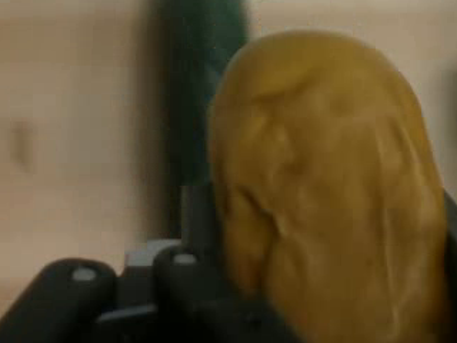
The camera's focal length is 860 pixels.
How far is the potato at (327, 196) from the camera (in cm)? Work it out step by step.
Physical size ≈ 4.0 cm
Opposite edges: (217, 206), (443, 187)
Apparent size = √((443 − 217)² + (206 − 187)²) = 227 px
Depth = focal length × physical size ÷ apparent size = 860 × 4.0 ÷ 227 = 15.2 cm
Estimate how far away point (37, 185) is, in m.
0.362
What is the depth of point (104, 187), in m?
0.360
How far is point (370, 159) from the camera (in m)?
0.149
